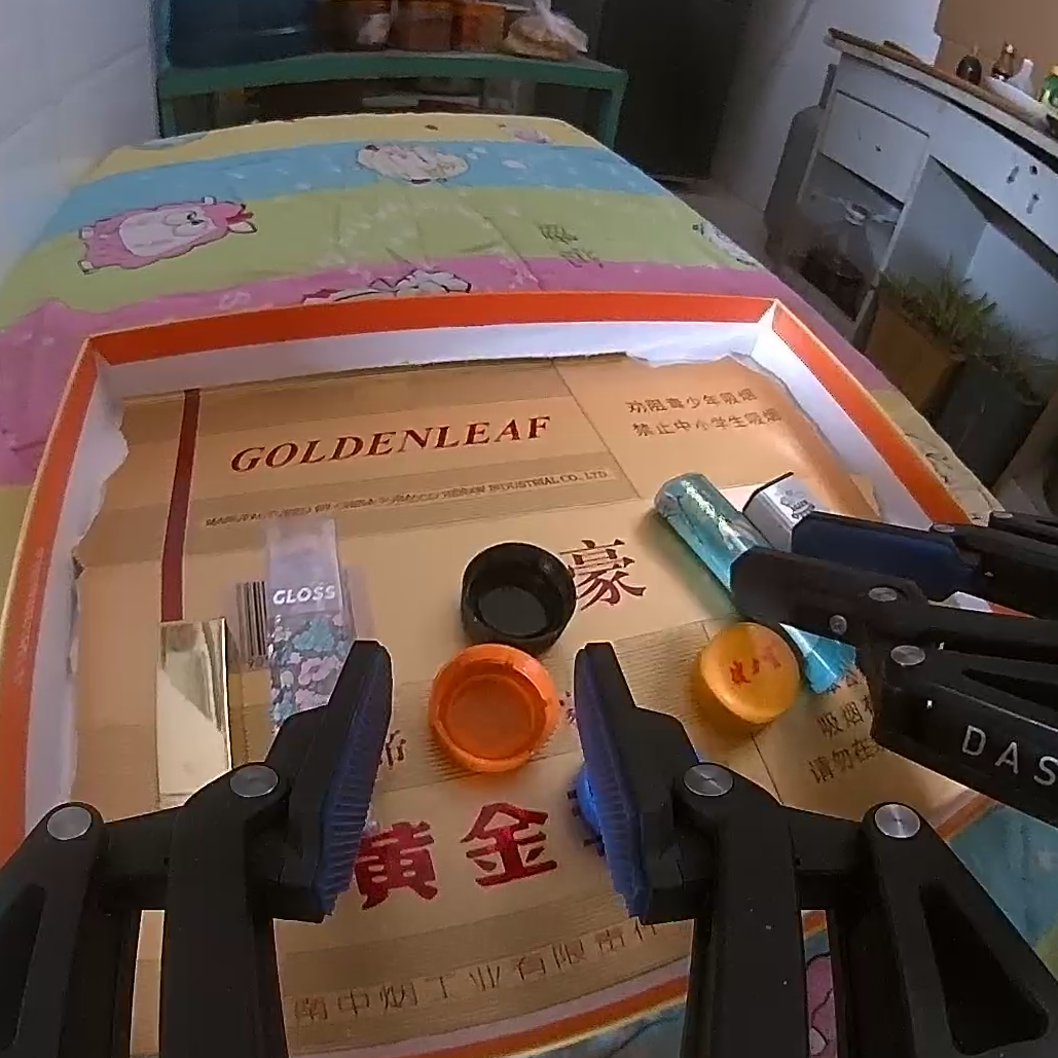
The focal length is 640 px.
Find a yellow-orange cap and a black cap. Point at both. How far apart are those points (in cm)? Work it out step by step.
Yellow-orange cap: at (750, 673), depth ≈ 15.6 cm
Black cap: at (518, 596), depth ≈ 17.4 cm
Offset across the image ≈ 6.5 cm
Depth offset = 17.4 - 15.6 = 1.8 cm
Total distance = sqrt(offset across the image^2 + depth offset^2) = sqrt(6.5^2 + 1.8^2) = 6.7 cm
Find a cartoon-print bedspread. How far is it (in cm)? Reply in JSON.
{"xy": [334, 223], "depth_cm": 35.1}
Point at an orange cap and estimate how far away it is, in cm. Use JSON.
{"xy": [494, 709], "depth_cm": 14.8}
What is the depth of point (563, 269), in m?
0.34
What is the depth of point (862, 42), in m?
0.94
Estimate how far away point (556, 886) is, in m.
0.13
